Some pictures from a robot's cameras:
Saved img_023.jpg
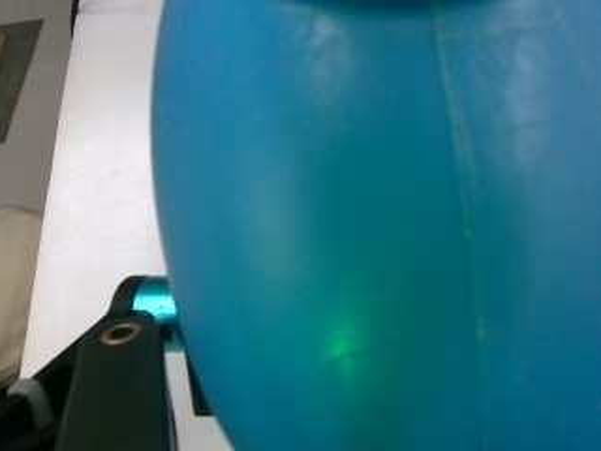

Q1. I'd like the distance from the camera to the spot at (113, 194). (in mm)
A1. 252 mm.

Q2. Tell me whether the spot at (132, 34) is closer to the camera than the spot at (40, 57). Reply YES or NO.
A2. YES.

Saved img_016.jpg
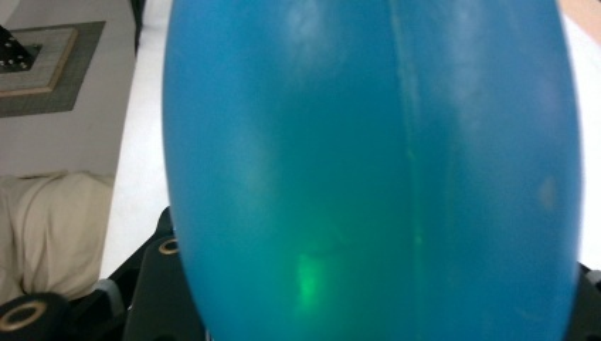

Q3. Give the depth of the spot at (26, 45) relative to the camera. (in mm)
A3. 1511 mm.

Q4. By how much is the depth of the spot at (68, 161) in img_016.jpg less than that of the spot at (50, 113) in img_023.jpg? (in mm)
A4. 219 mm.

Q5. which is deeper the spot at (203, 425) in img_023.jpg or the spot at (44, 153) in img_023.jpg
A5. The spot at (44, 153) in img_023.jpg.

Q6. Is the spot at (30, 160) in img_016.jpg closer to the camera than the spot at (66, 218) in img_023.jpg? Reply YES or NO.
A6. NO.

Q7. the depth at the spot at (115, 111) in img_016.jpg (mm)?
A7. 1250 mm.

